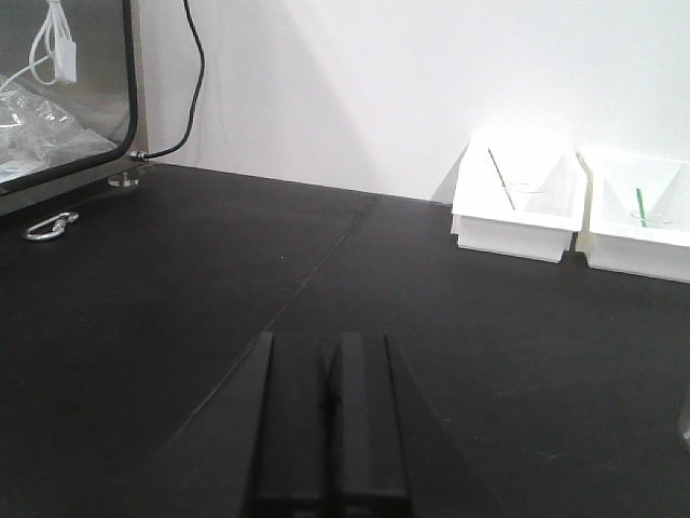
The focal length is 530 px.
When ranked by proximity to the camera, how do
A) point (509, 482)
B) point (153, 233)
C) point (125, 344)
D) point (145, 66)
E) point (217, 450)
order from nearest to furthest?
point (217, 450) < point (509, 482) < point (125, 344) < point (153, 233) < point (145, 66)

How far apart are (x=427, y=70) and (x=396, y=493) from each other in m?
0.853

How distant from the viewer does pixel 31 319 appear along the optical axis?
0.481 metres

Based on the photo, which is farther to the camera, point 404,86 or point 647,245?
point 404,86

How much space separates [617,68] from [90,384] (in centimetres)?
79.2

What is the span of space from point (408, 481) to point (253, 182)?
0.898m

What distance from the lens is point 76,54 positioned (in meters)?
0.749

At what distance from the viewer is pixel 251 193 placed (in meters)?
0.893

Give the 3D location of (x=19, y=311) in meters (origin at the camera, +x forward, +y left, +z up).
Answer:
(0.495, 0.288, -0.070)

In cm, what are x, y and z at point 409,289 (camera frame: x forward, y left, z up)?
(58.6, -8.3, -6.0)

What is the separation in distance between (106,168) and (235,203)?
19.8cm

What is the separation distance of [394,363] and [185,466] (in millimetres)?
43

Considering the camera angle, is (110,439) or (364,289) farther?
(364,289)

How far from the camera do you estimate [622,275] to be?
661mm

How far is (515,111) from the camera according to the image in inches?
33.17

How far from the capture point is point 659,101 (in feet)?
2.570

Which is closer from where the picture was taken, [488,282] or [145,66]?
[488,282]

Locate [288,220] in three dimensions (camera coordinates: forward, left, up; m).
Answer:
(0.779, 0.066, 0.021)

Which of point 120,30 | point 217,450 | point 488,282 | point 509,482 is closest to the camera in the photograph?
point 217,450

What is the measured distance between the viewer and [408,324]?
514 mm

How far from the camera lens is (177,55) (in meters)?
0.964

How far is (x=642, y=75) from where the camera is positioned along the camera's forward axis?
2.552 ft

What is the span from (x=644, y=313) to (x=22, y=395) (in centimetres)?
58.3
